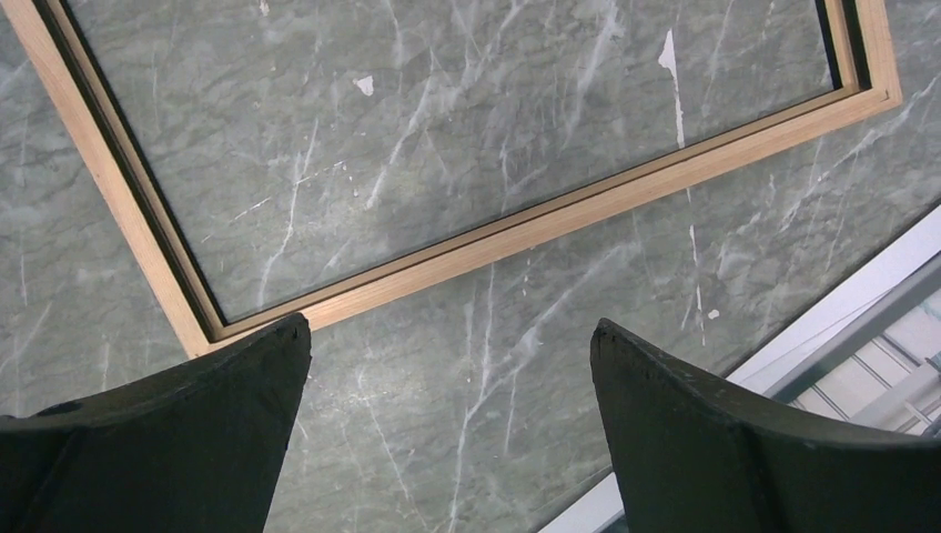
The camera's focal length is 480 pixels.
Can you see if the brown backing board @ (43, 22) is left of the fingertips?
(A) Yes
(B) No
A
What is the remaining forward travel for the fingers to reach the brown backing board?
(A) 34.8 cm
(B) 17.0 cm
B
